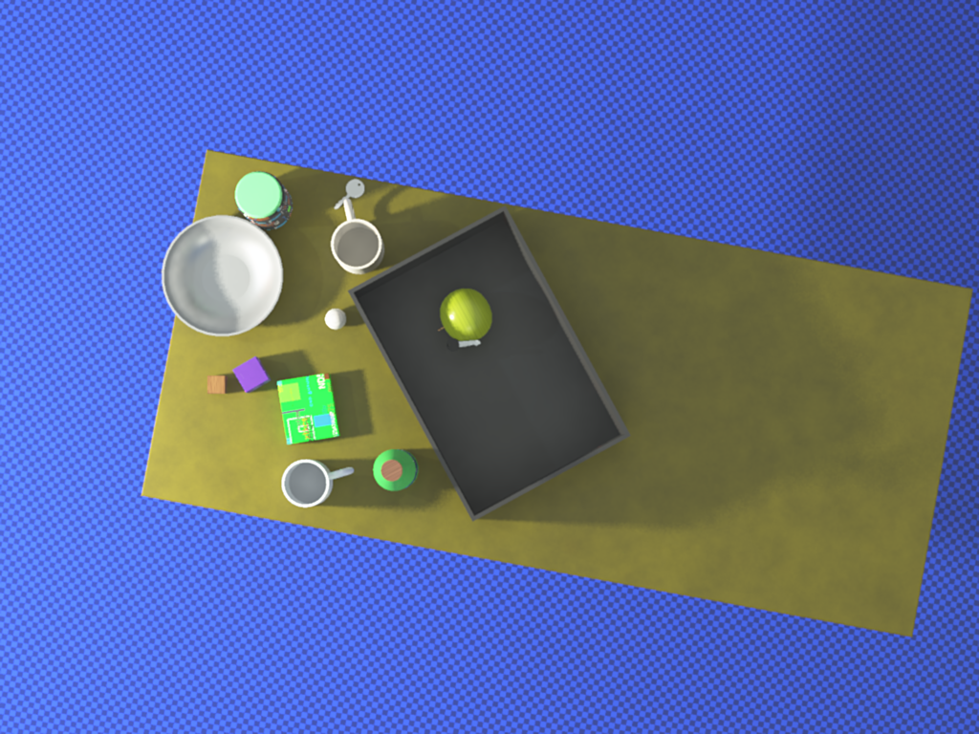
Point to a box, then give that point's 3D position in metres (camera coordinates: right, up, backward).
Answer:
(308, 408), at (-0.270, -0.062, -3.239)

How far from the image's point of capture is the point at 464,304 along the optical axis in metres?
3.19

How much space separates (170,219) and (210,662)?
0.83 metres

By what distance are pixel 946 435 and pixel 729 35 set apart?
1.12 metres

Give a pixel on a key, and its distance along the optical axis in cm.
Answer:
[458,344], 321.4 cm

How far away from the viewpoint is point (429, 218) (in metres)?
3.28

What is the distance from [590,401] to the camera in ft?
10.71

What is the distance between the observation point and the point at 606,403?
3.19m

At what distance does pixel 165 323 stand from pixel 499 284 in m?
1.01

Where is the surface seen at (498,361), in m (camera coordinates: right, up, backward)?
(0.014, 0.008, -3.266)

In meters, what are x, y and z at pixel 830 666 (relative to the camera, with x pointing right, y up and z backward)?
(0.634, -0.557, -4.045)

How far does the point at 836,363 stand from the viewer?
3.27m

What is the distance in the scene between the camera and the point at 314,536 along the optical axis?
4055 mm

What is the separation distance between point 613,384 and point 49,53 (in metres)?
1.44

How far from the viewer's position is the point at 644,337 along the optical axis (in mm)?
3270

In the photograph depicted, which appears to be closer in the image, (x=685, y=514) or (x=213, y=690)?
(x=685, y=514)

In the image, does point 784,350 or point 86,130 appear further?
point 86,130

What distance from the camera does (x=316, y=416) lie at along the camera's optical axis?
323.9 centimetres
